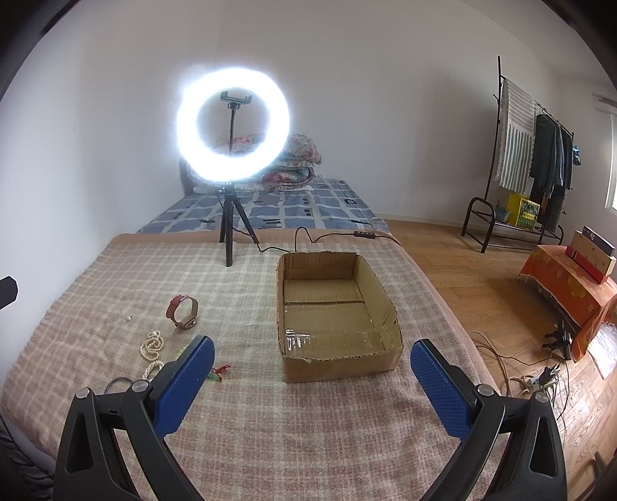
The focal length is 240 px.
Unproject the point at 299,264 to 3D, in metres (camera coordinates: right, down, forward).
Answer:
(-0.022, -0.007, 0.495)

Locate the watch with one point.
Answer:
[182,311]

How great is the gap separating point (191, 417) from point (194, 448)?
0.151 ft

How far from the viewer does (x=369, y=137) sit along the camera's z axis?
155.6cm

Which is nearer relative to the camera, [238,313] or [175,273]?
[238,313]

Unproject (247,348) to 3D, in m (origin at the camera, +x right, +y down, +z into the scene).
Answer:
(-0.098, 0.127, 0.349)

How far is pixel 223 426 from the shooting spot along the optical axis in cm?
23.4

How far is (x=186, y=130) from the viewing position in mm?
428

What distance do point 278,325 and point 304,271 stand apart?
0.644 feet

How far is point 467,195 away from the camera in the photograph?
1792 mm

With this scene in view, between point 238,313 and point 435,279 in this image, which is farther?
point 435,279

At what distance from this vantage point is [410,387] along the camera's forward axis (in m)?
0.295

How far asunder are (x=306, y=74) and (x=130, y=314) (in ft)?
5.775

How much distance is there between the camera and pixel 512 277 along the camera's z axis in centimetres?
120.9

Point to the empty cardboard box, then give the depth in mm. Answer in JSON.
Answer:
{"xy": [336, 308], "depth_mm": 434}

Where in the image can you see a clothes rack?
(540, 154)

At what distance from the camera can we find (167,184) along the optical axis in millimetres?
994

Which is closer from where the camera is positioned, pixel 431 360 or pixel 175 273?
pixel 431 360

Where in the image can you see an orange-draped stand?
[571,281]

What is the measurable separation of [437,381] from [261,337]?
33.1 centimetres

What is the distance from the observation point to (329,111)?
4.744 ft
